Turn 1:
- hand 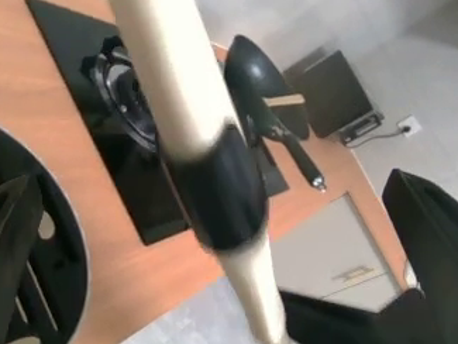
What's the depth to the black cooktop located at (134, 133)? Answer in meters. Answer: 0.79 m.
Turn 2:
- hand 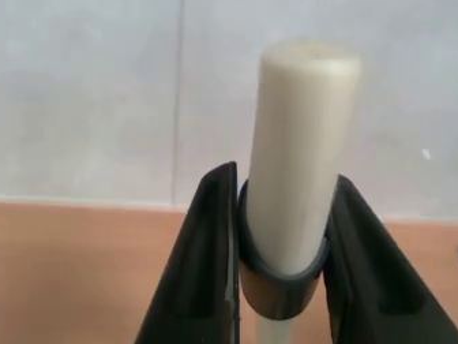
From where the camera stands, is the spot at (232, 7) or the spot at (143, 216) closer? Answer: The spot at (232, 7).
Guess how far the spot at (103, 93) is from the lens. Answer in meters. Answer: 0.69 m.
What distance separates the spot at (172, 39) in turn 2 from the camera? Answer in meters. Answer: 0.64 m.
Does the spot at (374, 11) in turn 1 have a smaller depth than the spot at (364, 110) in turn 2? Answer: No.
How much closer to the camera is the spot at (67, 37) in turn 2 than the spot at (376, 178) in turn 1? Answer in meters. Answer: 1.67 m.
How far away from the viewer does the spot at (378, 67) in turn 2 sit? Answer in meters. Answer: 0.68 m.
